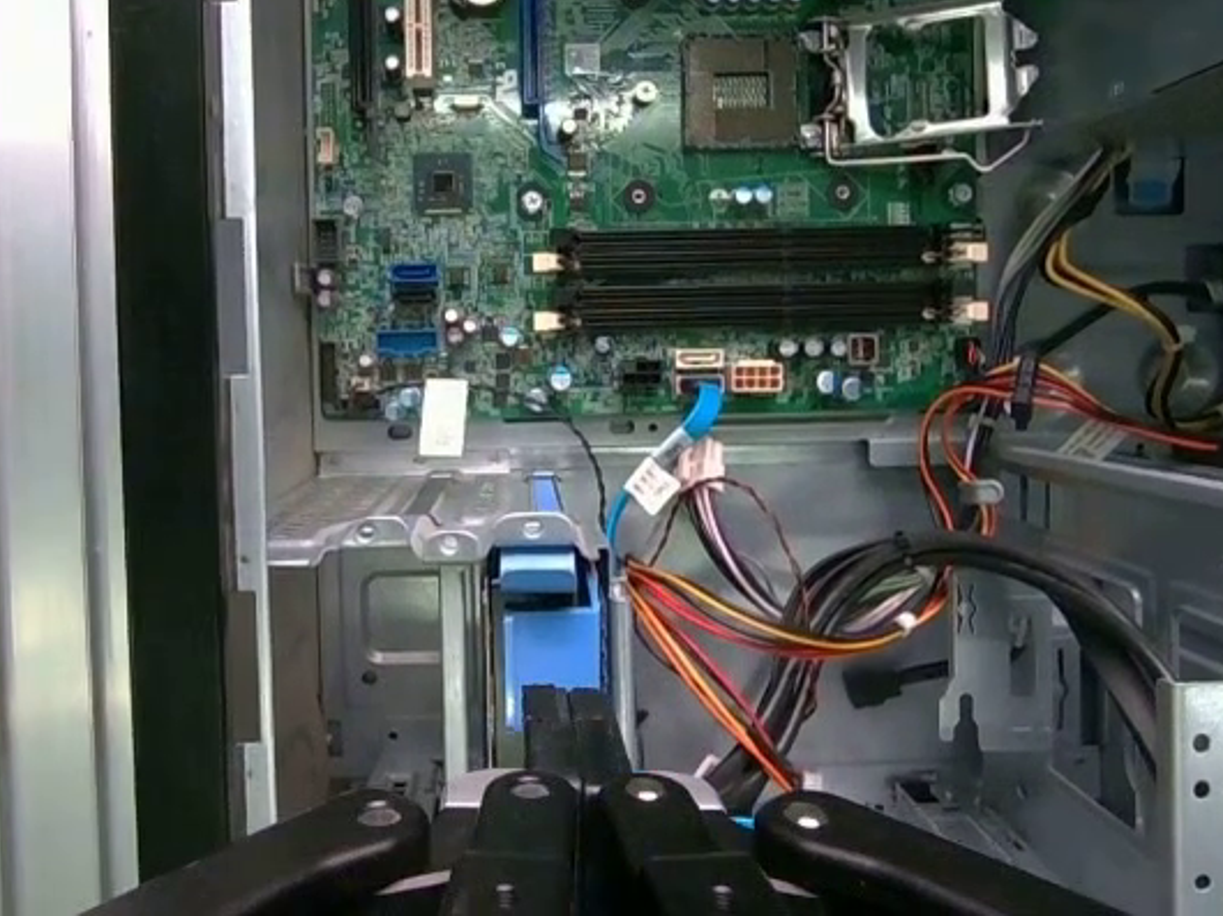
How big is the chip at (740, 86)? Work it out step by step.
Real size: about 4.1 cm
Opposite edges: (740, 38), (740, 148)
Apparent size = 148 - 38 = 110 px
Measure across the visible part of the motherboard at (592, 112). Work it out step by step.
Real size: about 24.3 cm
Opposite edges: (312, 115), (1002, 109)
Apparent size = sqrt((1002 - 312)^2 + (115 - 109)^2) = 690 px
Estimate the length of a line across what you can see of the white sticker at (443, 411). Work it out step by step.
Real size: about 2.4 cm
Opposite edges: (441, 454), (445, 378)
Apparent size = sqrt((445 - 441)^2 + (454 - 378)^2) = 76 px
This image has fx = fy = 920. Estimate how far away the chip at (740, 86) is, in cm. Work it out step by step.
Depth = focal length * real size / apparent size = 920 * 4.1 / 110 = 34.3 cm
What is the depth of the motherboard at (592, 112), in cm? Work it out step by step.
Depth = focal length * real size / apparent size = 920 * 24.3 / 690 = 32.4 cm
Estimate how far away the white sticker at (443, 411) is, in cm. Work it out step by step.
Depth = focal length * real size / apparent size = 920 * 2.4 / 76 = 29.1 cm
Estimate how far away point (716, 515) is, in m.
0.326
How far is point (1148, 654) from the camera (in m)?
0.235
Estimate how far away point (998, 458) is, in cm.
31.4
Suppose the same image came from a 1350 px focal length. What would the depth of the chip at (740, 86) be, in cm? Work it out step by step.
Depth = focal length * real size / apparent size = 1350 * 4.1 / 110 = 50.3 cm
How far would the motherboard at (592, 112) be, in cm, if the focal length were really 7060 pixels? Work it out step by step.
Depth = focal length * real size / apparent size = 7060 * 24.3 / 690 = 248.6 cm
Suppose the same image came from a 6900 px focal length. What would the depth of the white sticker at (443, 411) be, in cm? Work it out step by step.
Depth = focal length * real size / apparent size = 6900 * 2.4 / 76 = 217.9 cm
